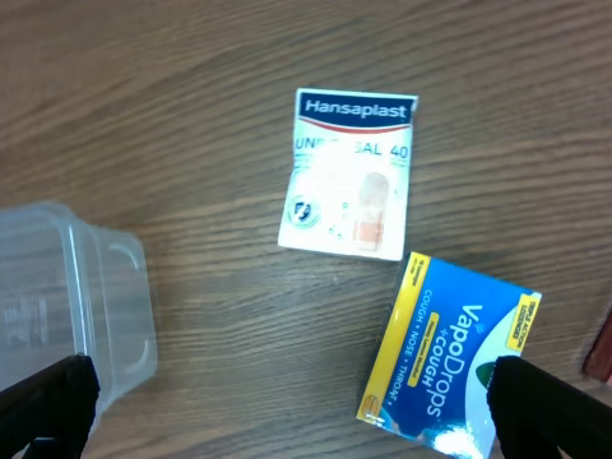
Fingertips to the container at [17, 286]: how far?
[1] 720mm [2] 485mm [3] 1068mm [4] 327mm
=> 4
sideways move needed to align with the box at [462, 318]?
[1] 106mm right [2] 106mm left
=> 1
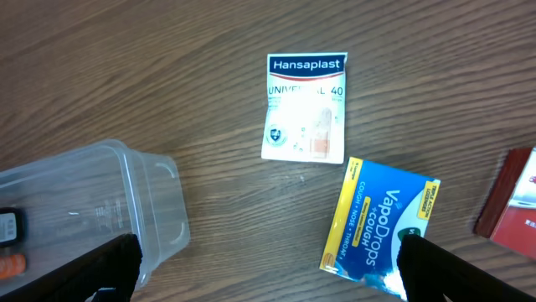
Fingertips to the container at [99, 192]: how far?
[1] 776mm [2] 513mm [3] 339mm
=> 3
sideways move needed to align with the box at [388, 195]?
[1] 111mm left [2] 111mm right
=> 2
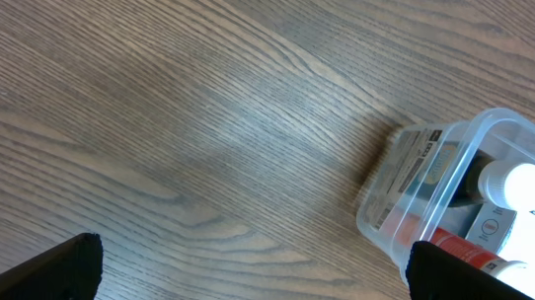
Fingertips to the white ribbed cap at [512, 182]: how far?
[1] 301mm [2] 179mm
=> 2
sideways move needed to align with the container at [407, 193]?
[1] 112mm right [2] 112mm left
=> 1
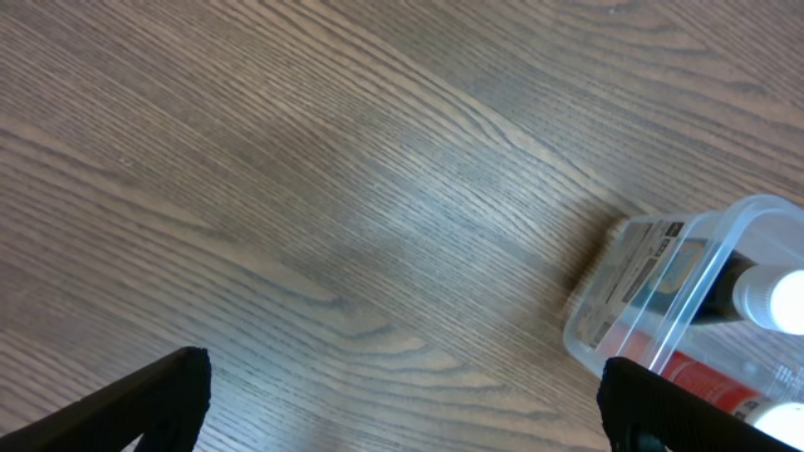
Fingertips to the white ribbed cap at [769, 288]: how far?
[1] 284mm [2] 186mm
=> 2
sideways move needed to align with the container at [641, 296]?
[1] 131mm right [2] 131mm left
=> 1
